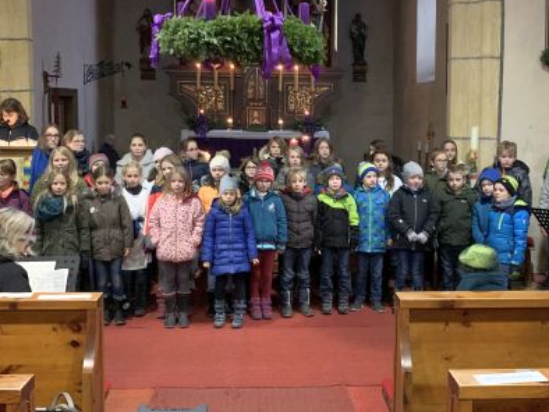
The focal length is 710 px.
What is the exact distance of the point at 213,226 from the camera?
5.53m

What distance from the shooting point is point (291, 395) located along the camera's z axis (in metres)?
4.23

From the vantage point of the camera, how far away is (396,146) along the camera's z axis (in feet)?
42.8

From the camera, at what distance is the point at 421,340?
2895 millimetres

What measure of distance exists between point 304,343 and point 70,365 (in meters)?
2.41

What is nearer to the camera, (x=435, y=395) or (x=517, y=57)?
(x=435, y=395)

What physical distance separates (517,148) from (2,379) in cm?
674

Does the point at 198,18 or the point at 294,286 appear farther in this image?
the point at 294,286

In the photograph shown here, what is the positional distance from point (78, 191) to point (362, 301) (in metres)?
2.54

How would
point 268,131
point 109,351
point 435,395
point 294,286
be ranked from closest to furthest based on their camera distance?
point 435,395 < point 109,351 < point 294,286 < point 268,131

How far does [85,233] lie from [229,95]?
6713 mm

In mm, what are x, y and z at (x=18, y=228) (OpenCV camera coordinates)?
(-1218, 106, 3437)

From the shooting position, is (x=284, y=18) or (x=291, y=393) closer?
(x=291, y=393)

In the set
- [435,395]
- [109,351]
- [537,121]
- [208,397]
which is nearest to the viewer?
[435,395]

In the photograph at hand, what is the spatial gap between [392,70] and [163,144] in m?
4.60

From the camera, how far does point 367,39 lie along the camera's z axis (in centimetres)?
1324

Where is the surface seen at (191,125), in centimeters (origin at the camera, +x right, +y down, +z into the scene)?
(-139, -135, 1187)

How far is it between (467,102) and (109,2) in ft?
24.3

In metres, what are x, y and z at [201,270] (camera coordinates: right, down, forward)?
(-0.63, 0.56, 6.22)

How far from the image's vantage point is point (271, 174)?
5737 mm

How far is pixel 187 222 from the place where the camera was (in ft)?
18.2

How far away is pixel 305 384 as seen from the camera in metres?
4.40

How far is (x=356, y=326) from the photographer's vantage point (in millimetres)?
5557
